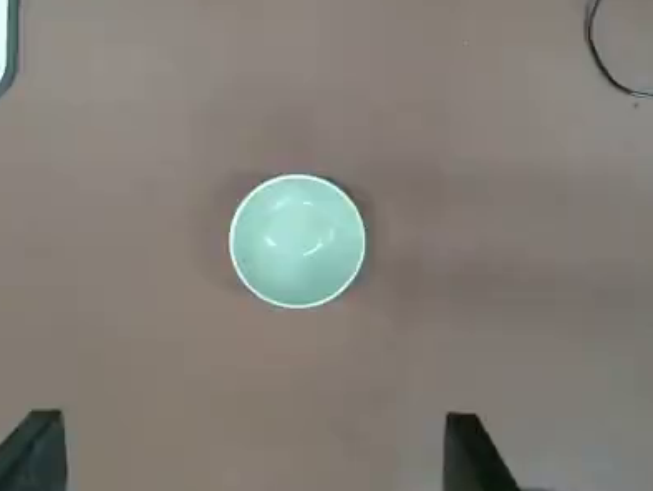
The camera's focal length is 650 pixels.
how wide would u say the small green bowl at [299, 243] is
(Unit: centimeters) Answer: Around 12.4cm across.
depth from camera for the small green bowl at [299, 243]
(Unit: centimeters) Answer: I'd say 60.8cm.
